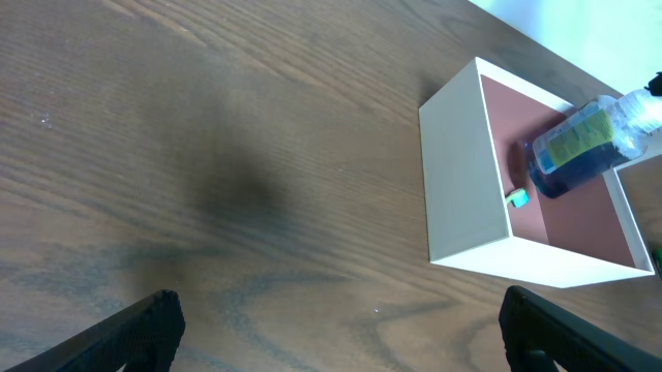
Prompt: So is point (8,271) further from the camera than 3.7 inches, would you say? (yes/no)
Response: Yes

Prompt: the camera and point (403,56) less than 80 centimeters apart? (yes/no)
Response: Yes

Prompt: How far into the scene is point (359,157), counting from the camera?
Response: Approximately 33.5 centimeters

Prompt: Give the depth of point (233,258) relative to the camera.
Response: Approximately 24.5 centimeters

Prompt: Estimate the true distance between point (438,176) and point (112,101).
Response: Approximately 29.4 centimeters

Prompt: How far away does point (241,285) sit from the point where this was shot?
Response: Approximately 24.1 centimeters

